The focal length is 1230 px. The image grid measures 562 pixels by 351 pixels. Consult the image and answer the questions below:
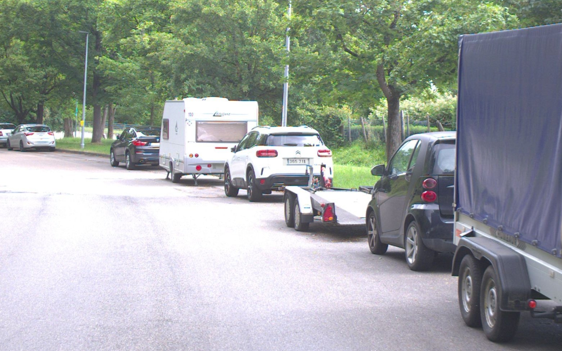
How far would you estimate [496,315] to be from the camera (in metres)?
9.29

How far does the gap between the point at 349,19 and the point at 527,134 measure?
19.1m

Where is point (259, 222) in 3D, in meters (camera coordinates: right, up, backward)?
(-0.36, -0.81, -21.02)

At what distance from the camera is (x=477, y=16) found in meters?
22.9

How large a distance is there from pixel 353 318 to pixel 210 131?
24.7 meters

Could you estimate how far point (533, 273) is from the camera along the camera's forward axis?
8.83 m

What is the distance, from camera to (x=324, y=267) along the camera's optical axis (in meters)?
14.3

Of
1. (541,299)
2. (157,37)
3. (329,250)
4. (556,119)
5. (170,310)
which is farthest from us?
(157,37)

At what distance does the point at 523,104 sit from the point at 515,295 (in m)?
1.49

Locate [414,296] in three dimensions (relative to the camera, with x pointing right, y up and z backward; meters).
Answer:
(1.28, -1.16, -11.88)

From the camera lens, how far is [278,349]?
8904mm

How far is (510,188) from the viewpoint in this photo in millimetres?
9657

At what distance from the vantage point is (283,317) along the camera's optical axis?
1039cm

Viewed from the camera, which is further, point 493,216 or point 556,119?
point 493,216

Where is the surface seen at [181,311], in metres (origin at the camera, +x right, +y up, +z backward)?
(-0.87, -1.17, -10.70)

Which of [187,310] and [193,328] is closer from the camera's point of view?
[193,328]

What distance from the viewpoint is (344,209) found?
57.2 ft

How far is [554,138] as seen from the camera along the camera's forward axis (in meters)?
8.65

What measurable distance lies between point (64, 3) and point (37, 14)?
4.24 meters

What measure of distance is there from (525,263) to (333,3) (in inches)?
763

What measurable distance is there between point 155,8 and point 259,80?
32.0 feet

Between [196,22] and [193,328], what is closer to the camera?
[193,328]

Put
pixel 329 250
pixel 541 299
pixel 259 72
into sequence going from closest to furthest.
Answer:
pixel 541 299 < pixel 329 250 < pixel 259 72
